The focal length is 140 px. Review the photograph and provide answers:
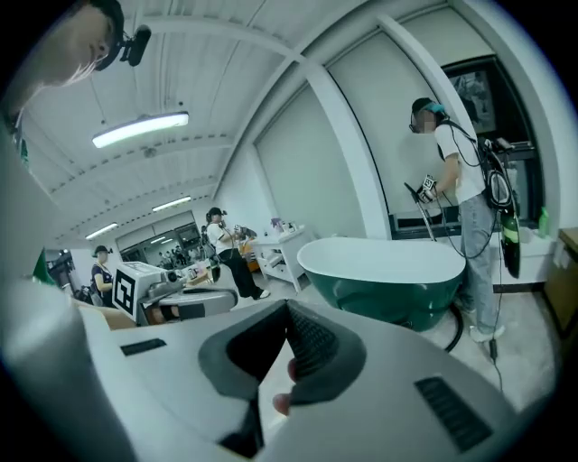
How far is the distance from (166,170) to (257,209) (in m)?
2.331

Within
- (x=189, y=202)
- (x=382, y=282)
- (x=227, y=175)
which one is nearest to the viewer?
(x=382, y=282)

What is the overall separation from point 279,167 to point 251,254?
5.776 ft

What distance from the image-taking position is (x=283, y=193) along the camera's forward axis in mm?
2254

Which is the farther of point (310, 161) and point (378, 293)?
point (310, 161)

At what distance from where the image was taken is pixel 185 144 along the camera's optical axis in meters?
1.778

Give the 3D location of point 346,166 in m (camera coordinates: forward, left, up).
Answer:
(1.329, -0.640, 0.715)

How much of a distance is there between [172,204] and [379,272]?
489.6 centimetres

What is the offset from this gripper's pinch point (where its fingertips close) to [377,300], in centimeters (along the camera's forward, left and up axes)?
(60.4, -57.4, -37.3)

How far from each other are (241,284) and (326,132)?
90.33 inches

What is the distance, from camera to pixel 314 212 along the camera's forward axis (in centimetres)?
188.7

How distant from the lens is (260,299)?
6.181 ft

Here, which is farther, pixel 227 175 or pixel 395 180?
pixel 227 175

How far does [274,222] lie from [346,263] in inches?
50.80

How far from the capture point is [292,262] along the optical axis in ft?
5.726

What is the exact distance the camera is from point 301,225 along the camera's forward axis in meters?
2.186

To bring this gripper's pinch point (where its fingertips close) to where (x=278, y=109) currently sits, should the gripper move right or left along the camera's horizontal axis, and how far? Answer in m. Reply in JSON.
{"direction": "left", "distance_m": 0.122}

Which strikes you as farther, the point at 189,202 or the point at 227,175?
the point at 189,202

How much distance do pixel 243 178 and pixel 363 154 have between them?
243.6 centimetres

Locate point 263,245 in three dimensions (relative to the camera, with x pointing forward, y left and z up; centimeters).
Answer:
(203.4, 36.5, -20.8)

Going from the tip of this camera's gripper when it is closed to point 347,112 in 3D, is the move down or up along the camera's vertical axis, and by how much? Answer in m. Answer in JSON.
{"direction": "up", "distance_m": 1.171}

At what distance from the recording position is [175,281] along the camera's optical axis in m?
0.168

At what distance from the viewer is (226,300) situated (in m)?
0.144

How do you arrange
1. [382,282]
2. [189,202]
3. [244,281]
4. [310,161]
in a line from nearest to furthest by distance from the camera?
[382,282] → [310,161] → [244,281] → [189,202]

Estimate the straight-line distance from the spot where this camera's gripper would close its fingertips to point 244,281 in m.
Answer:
1.974

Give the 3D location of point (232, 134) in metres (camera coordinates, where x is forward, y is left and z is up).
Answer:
(2.231, 1.072, 1.909)

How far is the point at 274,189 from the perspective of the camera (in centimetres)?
239.5
